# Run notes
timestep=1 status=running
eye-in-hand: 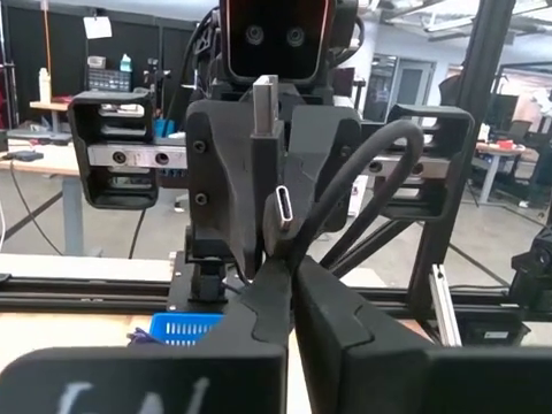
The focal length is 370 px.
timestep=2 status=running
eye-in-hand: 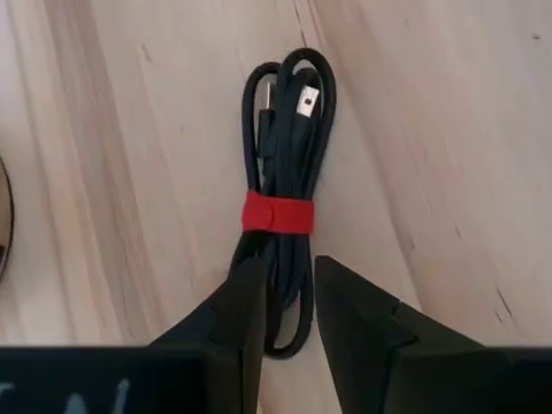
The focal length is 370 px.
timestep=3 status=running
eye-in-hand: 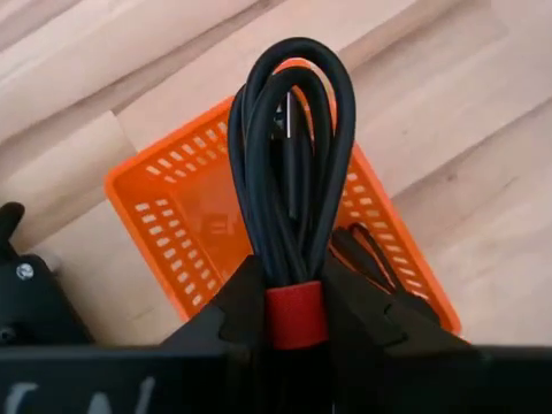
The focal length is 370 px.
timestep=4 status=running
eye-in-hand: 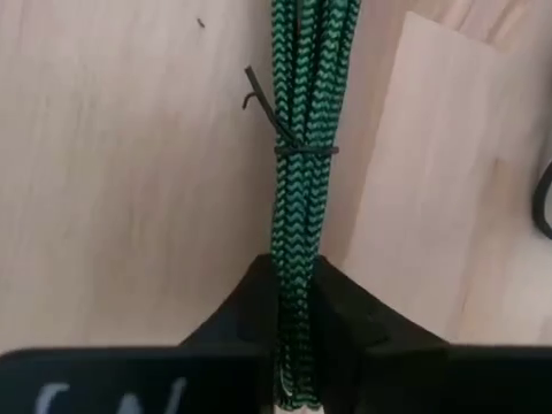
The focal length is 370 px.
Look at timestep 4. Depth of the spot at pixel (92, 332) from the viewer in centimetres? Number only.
9.1
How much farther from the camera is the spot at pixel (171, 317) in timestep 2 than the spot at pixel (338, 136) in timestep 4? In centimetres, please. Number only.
7.0
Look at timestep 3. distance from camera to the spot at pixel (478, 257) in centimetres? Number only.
24.2
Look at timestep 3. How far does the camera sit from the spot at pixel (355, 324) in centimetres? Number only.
6.8
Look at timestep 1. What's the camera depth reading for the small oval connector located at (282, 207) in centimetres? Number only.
11.0
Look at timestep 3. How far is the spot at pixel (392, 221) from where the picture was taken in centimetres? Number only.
17.9
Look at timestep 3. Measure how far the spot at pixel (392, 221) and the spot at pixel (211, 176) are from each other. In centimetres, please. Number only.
11.1
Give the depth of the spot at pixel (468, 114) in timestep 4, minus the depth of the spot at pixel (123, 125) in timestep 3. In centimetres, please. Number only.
-11.1
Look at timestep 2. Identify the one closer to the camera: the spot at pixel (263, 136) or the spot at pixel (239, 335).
spot at pixel (239, 335)
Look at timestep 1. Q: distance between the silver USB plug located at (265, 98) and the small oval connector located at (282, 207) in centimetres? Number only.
3.4
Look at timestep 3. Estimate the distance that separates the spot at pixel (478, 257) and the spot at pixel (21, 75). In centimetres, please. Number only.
31.2
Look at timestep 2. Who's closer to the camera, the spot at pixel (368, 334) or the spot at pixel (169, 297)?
spot at pixel (368, 334)
